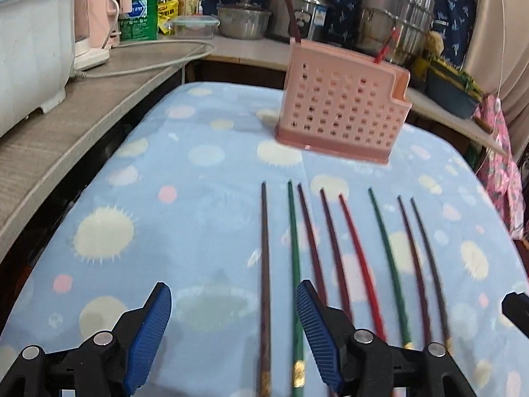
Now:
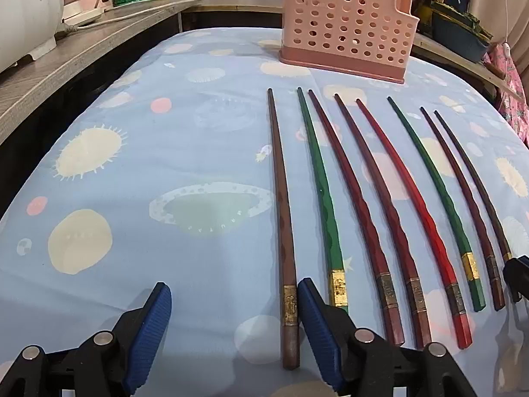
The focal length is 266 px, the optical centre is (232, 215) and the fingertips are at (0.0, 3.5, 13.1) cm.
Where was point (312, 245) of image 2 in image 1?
[284, 340]
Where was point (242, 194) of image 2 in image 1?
[235, 297]
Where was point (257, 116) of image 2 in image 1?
[251, 216]
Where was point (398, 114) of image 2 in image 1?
[375, 208]
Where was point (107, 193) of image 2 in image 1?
[125, 282]
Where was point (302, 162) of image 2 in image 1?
[283, 267]
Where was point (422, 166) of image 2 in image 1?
[386, 264]
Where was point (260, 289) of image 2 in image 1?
[244, 373]
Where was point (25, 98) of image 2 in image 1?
[45, 180]
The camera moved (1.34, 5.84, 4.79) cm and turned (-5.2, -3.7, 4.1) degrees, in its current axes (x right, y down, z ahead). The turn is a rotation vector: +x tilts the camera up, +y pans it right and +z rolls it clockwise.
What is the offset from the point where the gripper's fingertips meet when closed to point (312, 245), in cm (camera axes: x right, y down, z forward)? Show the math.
Match in image 1: (284, 340)
Lens distortion: too large to triangulate
Estimated depth ≈ 13.8 cm
Right of the camera ≈ 4.3 cm
Down from the camera ≈ 1.6 cm
From the fingertips = (right, down, depth) - fingertips = (4.3, 1.6, 13.8) - (0.0, 3.5, 13.1) = (4.3, -1.9, 0.7) cm
Between the fingers? maybe
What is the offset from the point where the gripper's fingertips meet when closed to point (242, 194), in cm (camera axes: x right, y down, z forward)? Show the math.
Match in image 1: (235, 297)
Lens distortion: small
Without the rotation = (235, 297) rotated by (5.2, 3.7, -4.1) degrees = (257, 270)
Shift in y = 270 - 194 = 76 px
Pixels from centre = 270 - 215 = 55 px
Depth = (focal length · move down - pixels from centre · move ahead) / shift = (266 · 5.84 - 55 · 4.79) / 76 = (1553.44 - 263.45) / 76 = 1289.99 / 76 = 17.0 cm
Right of the camera = (x - centre x) · depth / focal length = (242 - 232) · 17.0 / 266 = 0.6 cm
Down from the camera = (y - centre y) · depth / focal length = (194 - 215) · 17.0 / 266 = -1.3 cm
From the fingertips = (right, down, depth) - fingertips = (0.6, -1.3, 17.0) - (0.0, 3.5, 13.1) = (0.6, -4.8, 3.9) cm
Between the fingers? no
